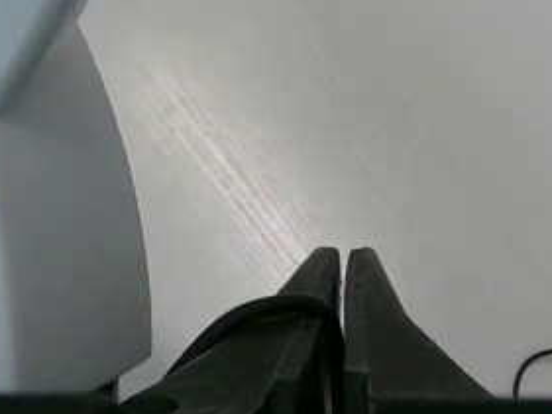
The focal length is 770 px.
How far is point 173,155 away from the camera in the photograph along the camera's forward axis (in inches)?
14.90

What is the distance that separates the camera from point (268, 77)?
0.39 metres

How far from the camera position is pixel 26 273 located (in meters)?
0.08

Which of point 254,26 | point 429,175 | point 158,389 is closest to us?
point 158,389

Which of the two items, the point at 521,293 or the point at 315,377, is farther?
the point at 521,293

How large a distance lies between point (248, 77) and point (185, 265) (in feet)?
0.32

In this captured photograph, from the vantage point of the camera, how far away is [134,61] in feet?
1.29

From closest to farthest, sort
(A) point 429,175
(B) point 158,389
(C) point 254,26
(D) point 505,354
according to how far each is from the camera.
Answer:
1. (B) point 158,389
2. (D) point 505,354
3. (A) point 429,175
4. (C) point 254,26

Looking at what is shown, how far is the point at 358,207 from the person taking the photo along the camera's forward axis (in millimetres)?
366

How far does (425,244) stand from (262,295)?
7.9 cm

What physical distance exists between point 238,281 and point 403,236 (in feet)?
0.26

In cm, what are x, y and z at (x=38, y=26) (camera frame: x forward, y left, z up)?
(7.6, 2.3, 1.7)

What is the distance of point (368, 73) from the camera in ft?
1.26

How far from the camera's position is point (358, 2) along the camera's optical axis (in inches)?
15.56

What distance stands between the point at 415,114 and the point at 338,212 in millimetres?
63

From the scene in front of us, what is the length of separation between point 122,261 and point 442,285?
27.5 centimetres

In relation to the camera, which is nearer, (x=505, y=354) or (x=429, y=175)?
(x=505, y=354)

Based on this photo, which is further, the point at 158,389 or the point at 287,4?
the point at 287,4

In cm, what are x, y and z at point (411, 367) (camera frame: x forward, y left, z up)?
(8.6, -1.5, -1.8)

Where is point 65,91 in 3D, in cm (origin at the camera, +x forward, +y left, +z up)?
(9.0, 2.4, 1.3)

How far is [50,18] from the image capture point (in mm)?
76

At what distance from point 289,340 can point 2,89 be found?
0.04 m

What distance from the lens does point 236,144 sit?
0.38 metres
